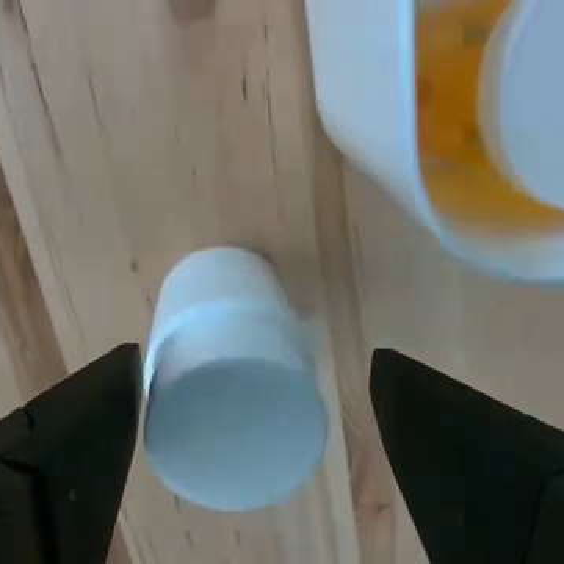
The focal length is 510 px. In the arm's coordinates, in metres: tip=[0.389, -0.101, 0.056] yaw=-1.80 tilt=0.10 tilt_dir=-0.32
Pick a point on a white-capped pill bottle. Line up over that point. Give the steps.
White-capped pill bottle: at (231, 384)
Where the gripper would land: (265, 374)
Offset right in the picture ≈ -0.007 m
Offset up in the picture ≈ 0.005 m
Picture right, in the arm's axes = (cos(yaw), sin(yaw)) = (cos(-1.80), sin(-1.80)) = (-0.227, -0.974)
Picture up, in the arm's axes = (-sin(yaw), cos(yaw)) = (0.974, -0.227)
Move = offset right * picture right + offset up * picture up = -0.007 * (-0.227, -0.974) + 0.005 * (0.974, -0.227) = (0.006, 0.006) m
Goal = tip + move = (0.389, -0.101) + (0.006, 0.006) = (0.395, -0.095) m
Distance to move = sqrt(0.006^2 + 0.006^2) = 0.008 m
Lined up to begin with (within 0.02 m)? 0.008 < 0.02, so yes
